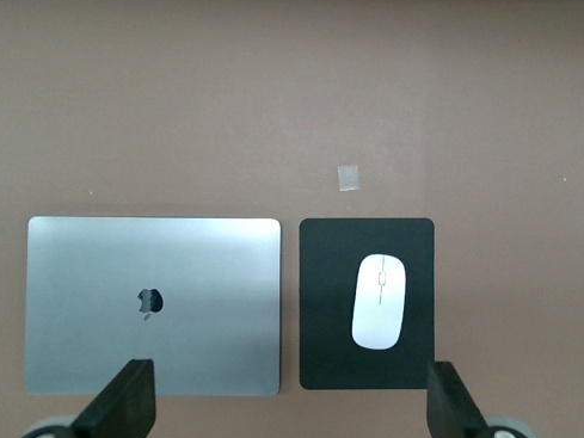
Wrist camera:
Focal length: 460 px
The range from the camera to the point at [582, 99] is 54 cm.
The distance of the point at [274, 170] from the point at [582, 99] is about 39 cm.
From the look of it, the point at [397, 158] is 56 cm from the camera.
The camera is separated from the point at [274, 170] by 57 cm.
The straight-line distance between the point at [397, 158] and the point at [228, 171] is 21 cm.
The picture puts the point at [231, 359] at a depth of 57 cm.
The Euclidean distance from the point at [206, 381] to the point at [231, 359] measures 4 cm.
